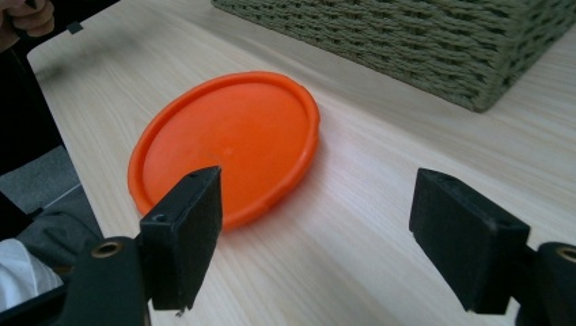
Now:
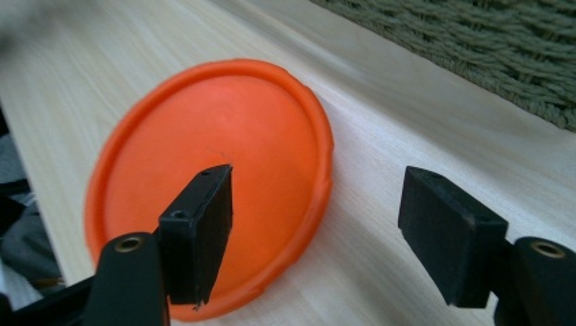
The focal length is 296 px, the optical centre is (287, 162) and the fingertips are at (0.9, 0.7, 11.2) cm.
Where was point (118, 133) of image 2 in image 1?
[150, 131]
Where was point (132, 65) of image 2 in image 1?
[165, 83]
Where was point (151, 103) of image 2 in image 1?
[176, 108]
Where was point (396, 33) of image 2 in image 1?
[364, 58]
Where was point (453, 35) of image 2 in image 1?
[399, 54]
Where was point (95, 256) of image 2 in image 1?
[139, 213]
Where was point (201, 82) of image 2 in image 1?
[217, 90]
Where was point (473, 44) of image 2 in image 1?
[411, 58]
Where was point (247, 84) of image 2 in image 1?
[254, 90]
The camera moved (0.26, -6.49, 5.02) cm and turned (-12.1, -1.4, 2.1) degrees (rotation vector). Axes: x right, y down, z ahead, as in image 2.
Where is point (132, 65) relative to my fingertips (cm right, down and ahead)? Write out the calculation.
Same point in image 1: (165, 83)
Lens distortion: small
Corrected for the turn = (165, 83) rotated by (12.1, 1.4, -2.1) degrees = (160, 17)
Shift in y = 17 - 65 = -48 px
Pixels from centre = 17 - 162 = -145 px
Depth = (focal length * move down - pixels from centre * move ahead) / shift = (296 * (-6.49) - (-145) * 5.02) / (-48) = (-1921.04 - (-727.9)) / (-48) = -1193.14 / (-48) = 24.9 cm
Right of the camera = (x - centre x) * depth / focal length = (132 - 287) * 24.9 / 296 = -13.0 cm
Down from the camera = (y - centre y) * depth / focal length = (65 - 162) * 24.9 / 296 = -8.2 cm
From the fingertips = (right, down, depth) - fingertips = (-13.0, -8.2, 24.9) - (0.9, 0.7, 11.2) = (-13.9, -8.9, 13.7) cm
Would the fingertips close on that exact spot? no
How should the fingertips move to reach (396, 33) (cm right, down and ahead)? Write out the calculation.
Same point in image 1: (364, 58)
Lens distortion: small
Corrected for the turn = (364, 58) rotated by (12.1, 1.4, -2.1) degrees = (375, -24)
Shift in y = -24 - 33 = -57 px
Pixels from centre = -24 - 162 = -186 px
Depth = (focal length * move down - pixels from centre * move ahead) / shift = (296 * (-6.49) - (-186) * 5.02) / (-57) = (-1921.04 - (-933.72)) / (-57) = -987.32 / (-57) = 17.3 cm
Right of the camera = (x - centre x) * depth / focal length = (396 - 287) * 17.3 / 296 = 6.4 cm
Down from the camera = (y - centre y) * depth / focal length = (33 - 162) * 17.3 / 296 = -7.5 cm
From the fingertips = (right, down, depth) - fingertips = (6.4, -7.5, 17.3) - (0.9, 0.7, 11.2) = (5.5, -8.2, 6.1) cm
Would the fingertips close on that exact spot? no
